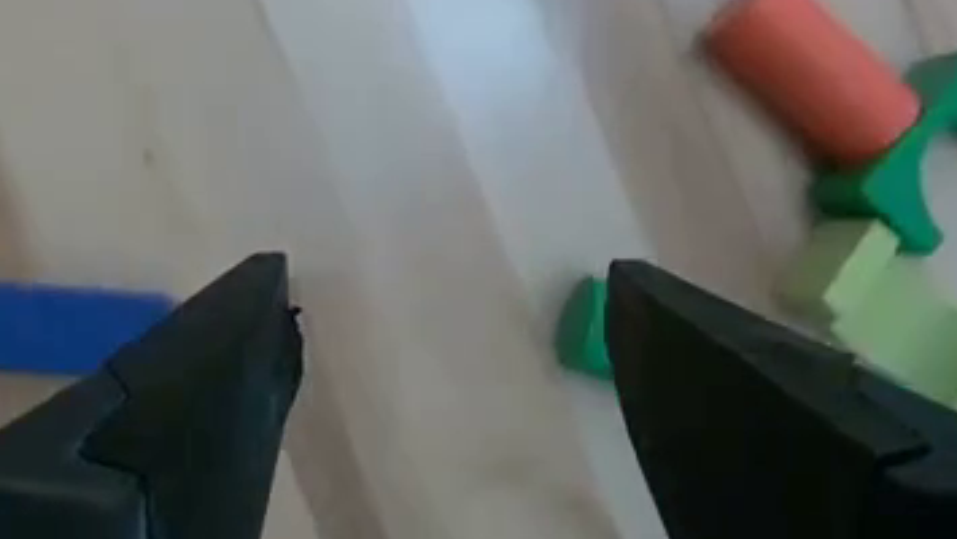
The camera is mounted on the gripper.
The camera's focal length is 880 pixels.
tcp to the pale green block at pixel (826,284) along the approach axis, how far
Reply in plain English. Approx. 5.0 in.
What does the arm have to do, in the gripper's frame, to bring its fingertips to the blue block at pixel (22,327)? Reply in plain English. 4.4 in to the left, 3.3 in down and 4.9 in forward, relative to the hand.
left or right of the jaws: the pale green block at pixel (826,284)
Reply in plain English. Right.
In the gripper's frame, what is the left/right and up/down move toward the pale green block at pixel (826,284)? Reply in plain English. The alignment correction needed for the pale green block at pixel (826,284) in the gripper's frame is 4.8 in to the right and 2.8 in down.
